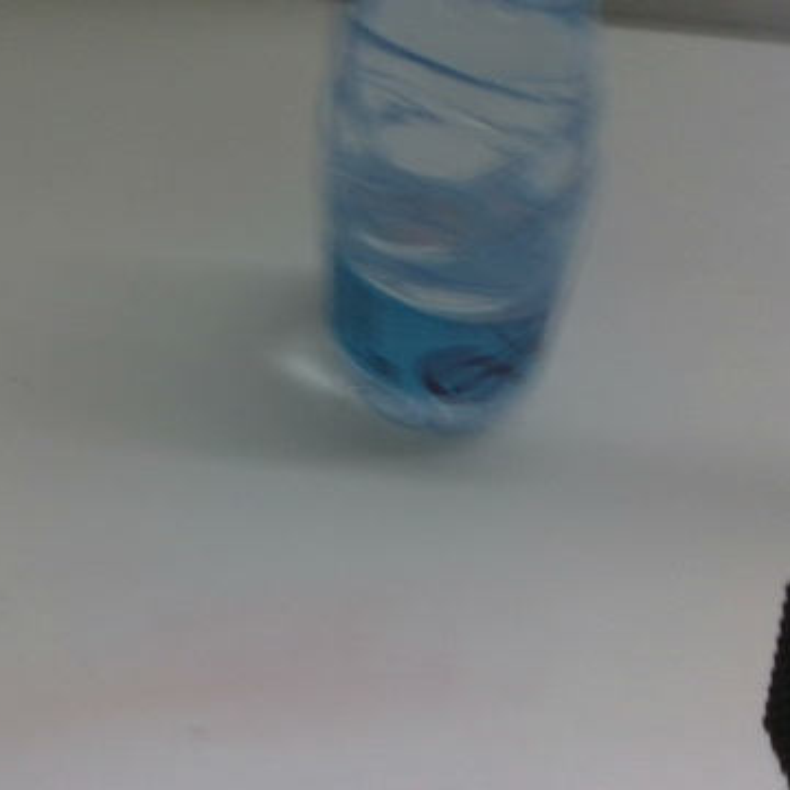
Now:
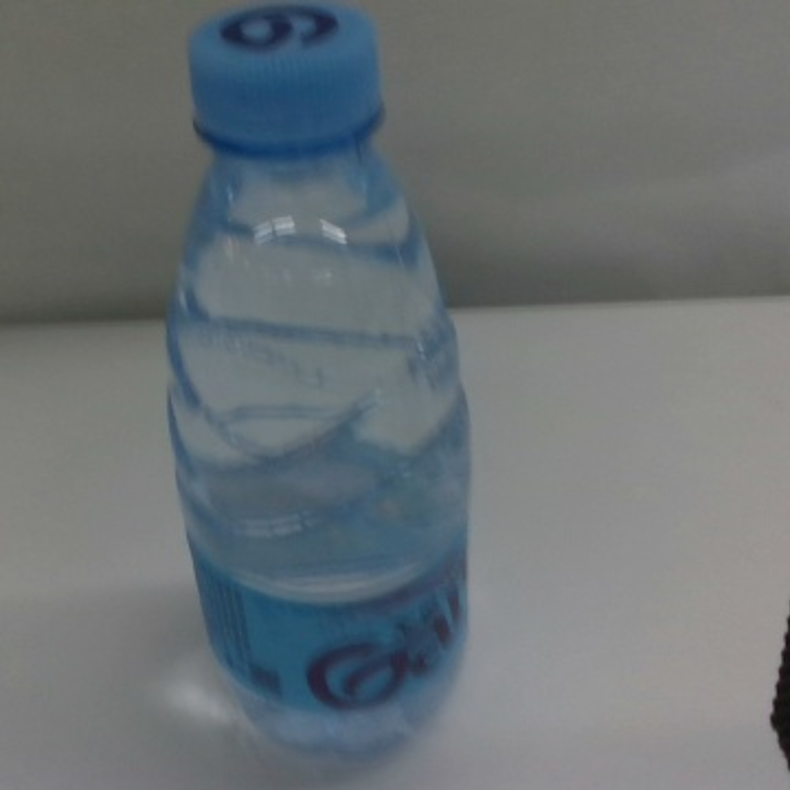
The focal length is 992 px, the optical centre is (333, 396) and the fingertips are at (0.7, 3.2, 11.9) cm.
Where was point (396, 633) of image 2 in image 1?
[504, 348]
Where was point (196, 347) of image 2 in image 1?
[373, 72]
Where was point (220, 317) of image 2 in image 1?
[401, 46]
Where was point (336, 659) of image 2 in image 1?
[447, 360]
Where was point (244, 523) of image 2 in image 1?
[390, 241]
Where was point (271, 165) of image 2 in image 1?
out of view
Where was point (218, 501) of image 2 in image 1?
[368, 219]
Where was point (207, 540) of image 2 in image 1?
[351, 249]
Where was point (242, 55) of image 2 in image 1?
out of view
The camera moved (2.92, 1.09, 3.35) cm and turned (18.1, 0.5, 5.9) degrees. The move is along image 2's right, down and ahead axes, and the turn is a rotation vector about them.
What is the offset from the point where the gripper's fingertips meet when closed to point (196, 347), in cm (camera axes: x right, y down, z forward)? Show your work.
Same point in image 1: (373, 72)
Lens distortion: small
Corrected for the turn = (373, 72) rotated by (-18.1, -0.5, -5.9) degrees = (346, 394)
Disparity in x = 346 - 196 = 150 px
Pixels from centre = 346 - 333 = 13 px
Depth = (focal length * move right - pixels from centre * move ahead) / disparity = (992 * 2.92 - 13 * 3.35) / 150 = (2896.64 - 43.55) / 150 = 2853.09 / 150 = 19.0 cm
Right of the camera = (x - centre x) * depth / focal length = (196 - 333) * 19.0 / 992 = -2.6 cm
Down from the camera = (y - centre y) * depth / focal length = (347 - 396) * 19.0 / 992 = -0.9 cm
Offset = (right, down, depth) - fingertips = (-2.6, -0.9, 19.0) - (0.7, 3.2, 11.9) = (-3.3, -4.1, 7.1) cm
If I closed now, would that point be between the fingertips? no
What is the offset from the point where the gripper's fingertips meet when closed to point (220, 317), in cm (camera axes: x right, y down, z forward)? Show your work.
Same point in image 1: (401, 46)
Lens distortion: small
Corrected for the turn = (401, 46) rotated by (-18.1, -0.5, -5.9) degrees = (370, 368)
Disparity in x = 370 - 220 = 150 px
Pixels from centre = 370 - 333 = 37 px
Depth = (focal length * move right - pixels from centre * move ahead) / disparity = (992 * 2.92 - 37 * 3.35) / 150 = (2896.64 - 123.95) / 150 = 2772.69 / 150 = 18.5 cm
Right of the camera = (x - centre x) * depth / focal length = (220 - 333) * 18.5 / 992 = -2.1 cm
Down from the camera = (y - centre y) * depth / focal length = (317 - 396) * 18.5 / 992 = -1.5 cm
Offset = (right, down, depth) - fingertips = (-2.1, -1.5, 18.5) - (0.7, 3.2, 11.9) = (-2.8, -4.7, 6.6) cm
If I closed now, would that point be between the fingertips? no
